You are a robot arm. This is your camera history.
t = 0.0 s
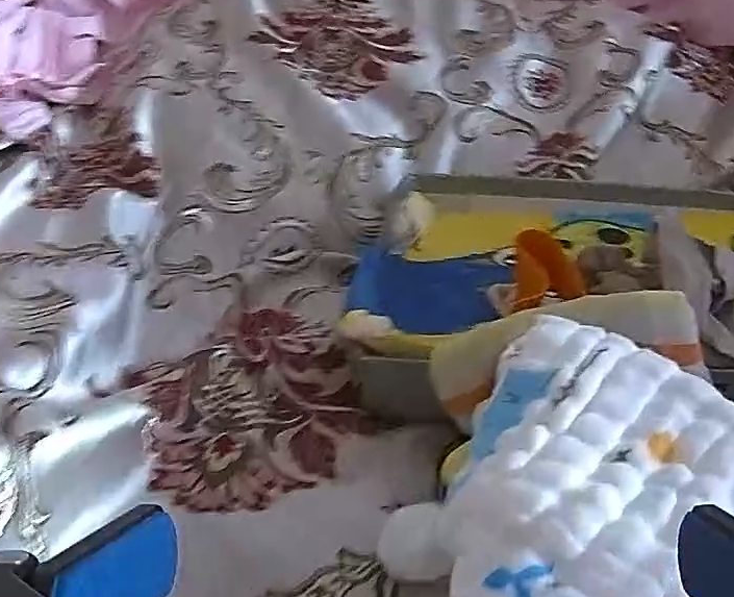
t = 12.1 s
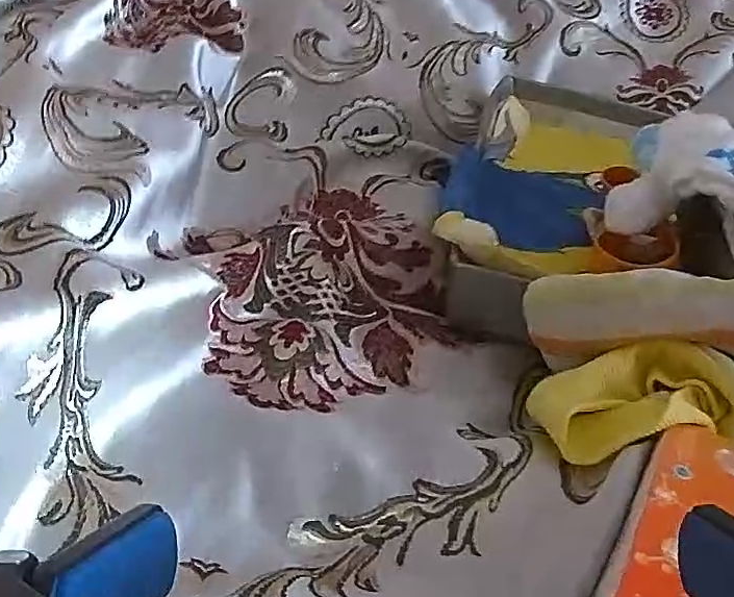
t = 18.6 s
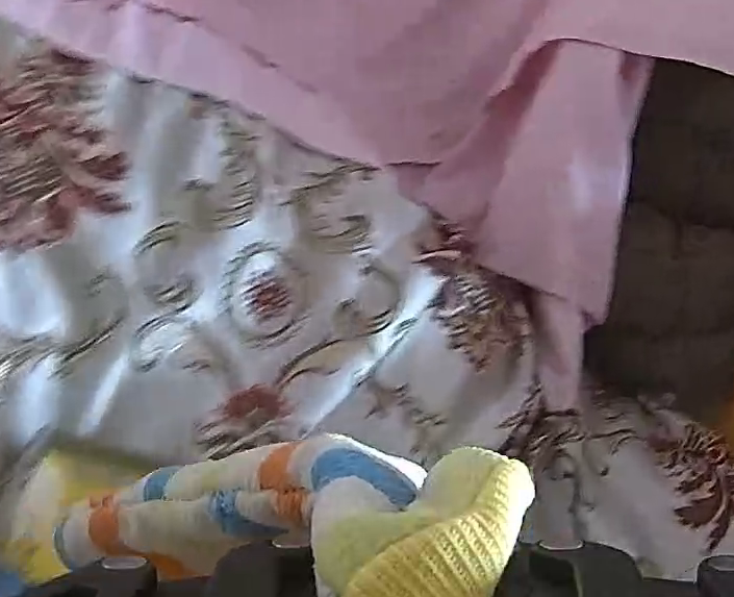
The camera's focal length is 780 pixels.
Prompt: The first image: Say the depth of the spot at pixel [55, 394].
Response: That's 32.9 centimeters.

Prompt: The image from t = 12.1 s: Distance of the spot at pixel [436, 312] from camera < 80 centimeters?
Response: yep

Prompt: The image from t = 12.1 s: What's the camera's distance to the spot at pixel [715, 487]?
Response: Depth: 23.6 centimeters.

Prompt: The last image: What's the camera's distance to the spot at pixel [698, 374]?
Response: The depth is 70.4 centimeters.

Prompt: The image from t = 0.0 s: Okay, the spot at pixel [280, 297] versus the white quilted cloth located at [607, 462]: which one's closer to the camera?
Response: The closer one is the white quilted cloth located at [607, 462].

